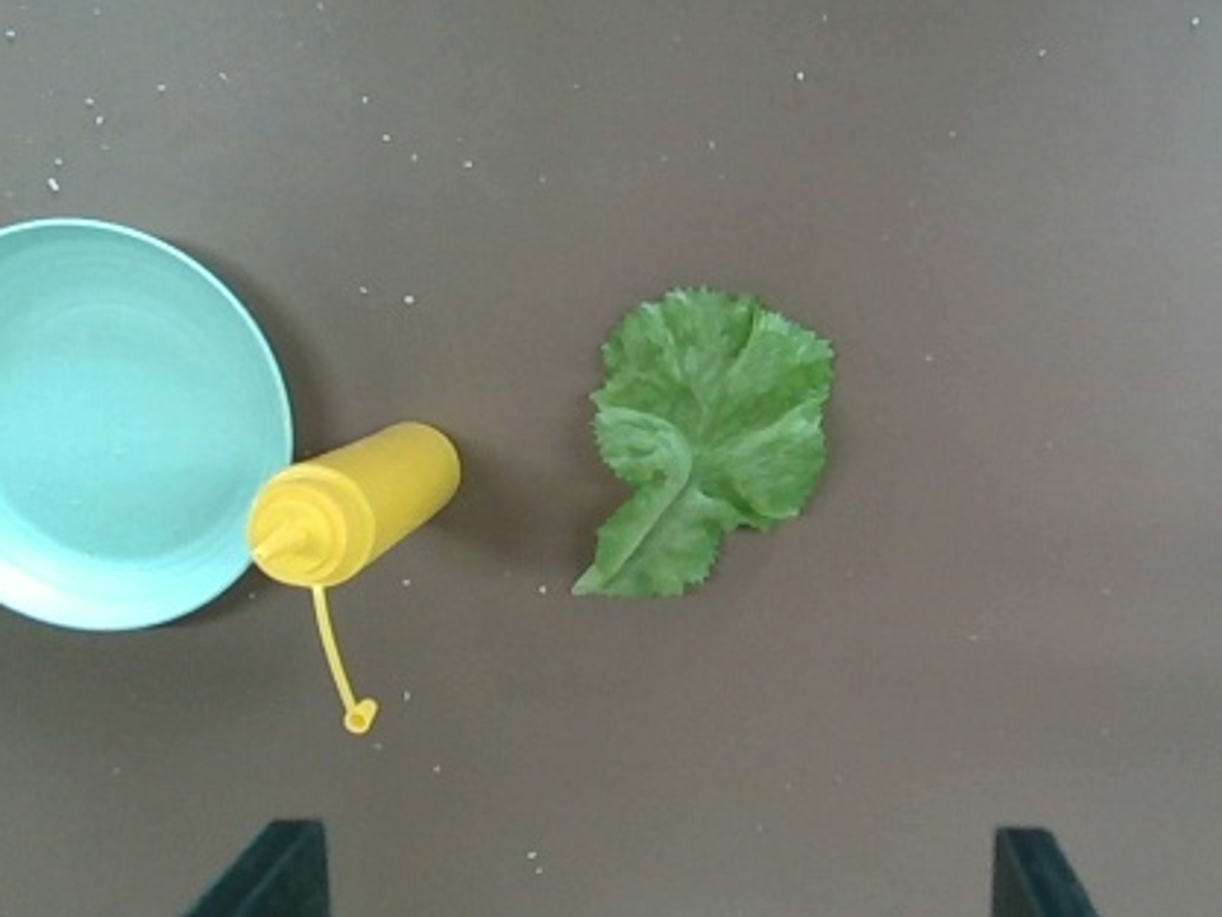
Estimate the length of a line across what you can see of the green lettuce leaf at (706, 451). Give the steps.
Physical size ~ 14.3 cm
Edges: (694, 583), (721, 294)
Size in the image = sqrt((721 - 694)**2 + (583 - 294)**2) = 290 px
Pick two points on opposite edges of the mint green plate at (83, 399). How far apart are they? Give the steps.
Physical size ~ 19.5 cm
Edges: (7, 604), (153, 239)
Size in the image = sqrt((153 - 7)**2 + (604 - 239)**2) = 393 px
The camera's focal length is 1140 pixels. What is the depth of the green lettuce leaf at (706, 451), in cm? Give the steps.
Depth = focal length * physical size / size in the image = 1140 * 14.3 / 290 = 56.2 cm
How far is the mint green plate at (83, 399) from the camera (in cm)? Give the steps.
Depth = focal length * physical size / size in the image = 1140 * 19.5 / 393 = 56.6 cm
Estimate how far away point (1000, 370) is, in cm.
55.4
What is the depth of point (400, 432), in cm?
52.3
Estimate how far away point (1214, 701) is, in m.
0.580
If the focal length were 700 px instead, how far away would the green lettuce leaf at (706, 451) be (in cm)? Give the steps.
Depth = focal length * physical size / size in the image = 700 * 14.3 / 290 = 34.5 cm
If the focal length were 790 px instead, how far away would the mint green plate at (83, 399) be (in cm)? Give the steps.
Depth = focal length * physical size / size in the image = 790 * 19.5 / 393 = 39.2 cm
